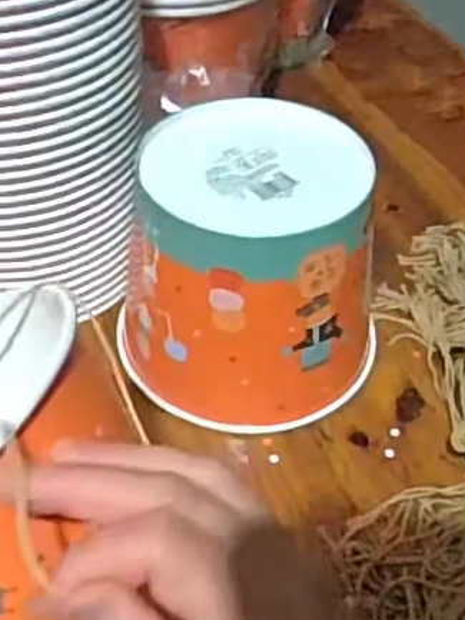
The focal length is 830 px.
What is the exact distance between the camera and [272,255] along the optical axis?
422 millimetres

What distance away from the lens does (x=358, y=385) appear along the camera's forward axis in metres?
0.514

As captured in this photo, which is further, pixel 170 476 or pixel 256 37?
pixel 256 37

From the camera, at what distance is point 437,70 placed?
0.814m

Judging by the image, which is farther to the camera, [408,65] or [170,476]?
[408,65]

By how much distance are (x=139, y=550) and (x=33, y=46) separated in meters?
0.329

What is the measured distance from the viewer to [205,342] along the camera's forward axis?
0.452m

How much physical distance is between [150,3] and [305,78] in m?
0.252

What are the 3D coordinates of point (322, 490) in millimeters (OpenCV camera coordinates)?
(50, 99, 465)

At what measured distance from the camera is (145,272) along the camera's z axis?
1.516 feet

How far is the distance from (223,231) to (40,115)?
141 mm

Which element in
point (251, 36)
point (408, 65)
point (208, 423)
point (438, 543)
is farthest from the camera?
point (408, 65)

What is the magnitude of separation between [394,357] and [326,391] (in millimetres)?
70

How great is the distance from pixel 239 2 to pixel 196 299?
274 millimetres

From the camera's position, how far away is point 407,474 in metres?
0.475

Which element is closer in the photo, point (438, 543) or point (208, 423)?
point (438, 543)

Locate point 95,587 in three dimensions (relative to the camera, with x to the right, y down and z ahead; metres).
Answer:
(-0.036, 0.072, 0.221)

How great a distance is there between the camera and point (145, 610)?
22.1 cm

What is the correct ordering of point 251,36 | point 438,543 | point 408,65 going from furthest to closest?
point 408,65 > point 251,36 > point 438,543

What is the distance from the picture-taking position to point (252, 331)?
448 millimetres

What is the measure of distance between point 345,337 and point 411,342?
0.267 feet

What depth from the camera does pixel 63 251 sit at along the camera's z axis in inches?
20.10

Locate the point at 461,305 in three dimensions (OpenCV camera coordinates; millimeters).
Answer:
(151, -3, 545)
